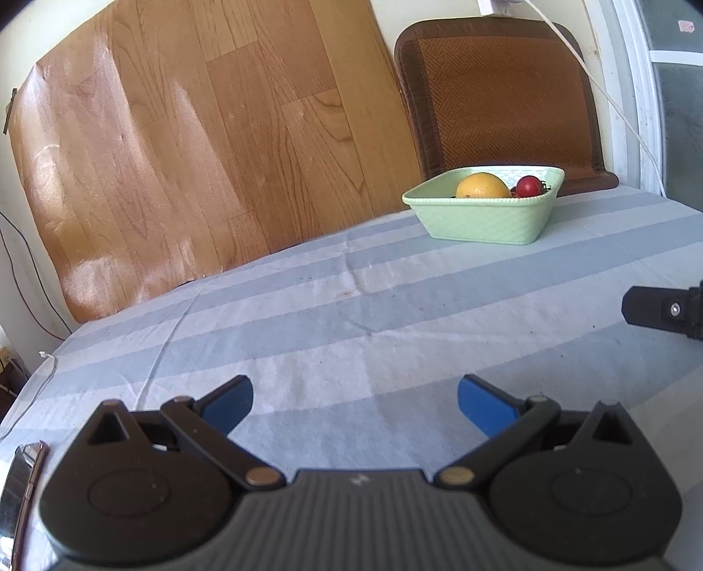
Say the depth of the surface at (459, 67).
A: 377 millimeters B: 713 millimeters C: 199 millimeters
A
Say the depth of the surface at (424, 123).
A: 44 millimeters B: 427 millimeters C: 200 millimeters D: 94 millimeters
B
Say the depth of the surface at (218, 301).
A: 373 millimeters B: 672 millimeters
A
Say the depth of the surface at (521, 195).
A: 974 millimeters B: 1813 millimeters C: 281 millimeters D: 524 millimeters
C
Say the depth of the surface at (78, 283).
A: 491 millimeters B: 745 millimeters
A
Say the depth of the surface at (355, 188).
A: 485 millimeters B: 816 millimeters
A
